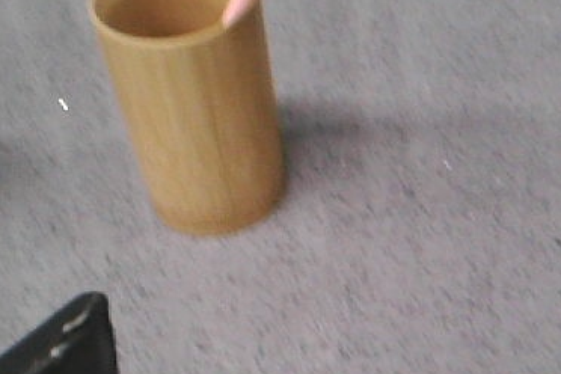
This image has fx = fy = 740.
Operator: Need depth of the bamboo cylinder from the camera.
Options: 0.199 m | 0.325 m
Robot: 0.325 m
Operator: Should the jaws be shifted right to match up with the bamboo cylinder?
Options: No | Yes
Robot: No
